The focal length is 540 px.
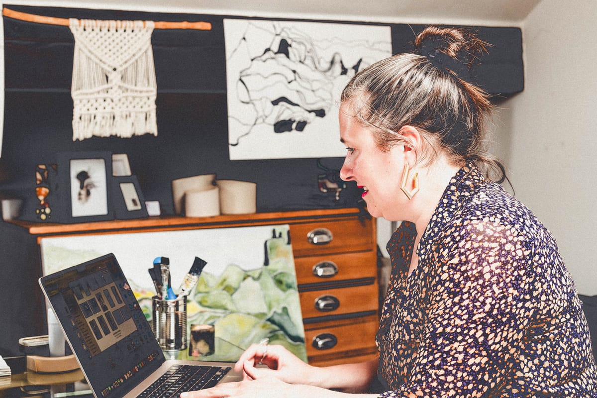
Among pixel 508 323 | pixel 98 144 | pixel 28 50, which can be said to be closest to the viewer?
pixel 508 323

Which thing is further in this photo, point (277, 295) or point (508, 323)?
point (277, 295)

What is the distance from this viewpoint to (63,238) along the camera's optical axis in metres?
2.29

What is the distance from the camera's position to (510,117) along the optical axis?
123 inches

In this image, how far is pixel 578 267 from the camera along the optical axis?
261 cm

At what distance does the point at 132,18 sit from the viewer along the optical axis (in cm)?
257

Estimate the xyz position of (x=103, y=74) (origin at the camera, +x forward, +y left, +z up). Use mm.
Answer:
(2420, 877, 558)

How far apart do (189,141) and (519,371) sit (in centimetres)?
228

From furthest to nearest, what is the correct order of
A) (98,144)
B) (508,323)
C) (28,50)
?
(98,144) > (28,50) > (508,323)

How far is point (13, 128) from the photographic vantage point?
2631mm

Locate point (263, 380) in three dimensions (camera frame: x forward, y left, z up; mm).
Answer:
(1035, 67, -348)

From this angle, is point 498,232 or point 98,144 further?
point 98,144

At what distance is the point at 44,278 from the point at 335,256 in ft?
5.90

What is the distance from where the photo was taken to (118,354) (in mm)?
1230

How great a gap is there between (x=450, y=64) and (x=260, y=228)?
1.65m

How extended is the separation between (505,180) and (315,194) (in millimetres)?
1055

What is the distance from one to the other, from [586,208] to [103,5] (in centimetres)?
247

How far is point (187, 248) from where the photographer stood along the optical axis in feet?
8.29

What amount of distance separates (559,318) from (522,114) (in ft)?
7.43

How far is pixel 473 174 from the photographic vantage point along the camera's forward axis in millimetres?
1132

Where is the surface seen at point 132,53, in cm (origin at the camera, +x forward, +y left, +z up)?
(245, 75, 66)

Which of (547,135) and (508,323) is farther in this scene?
(547,135)

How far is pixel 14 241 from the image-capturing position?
2.50 meters
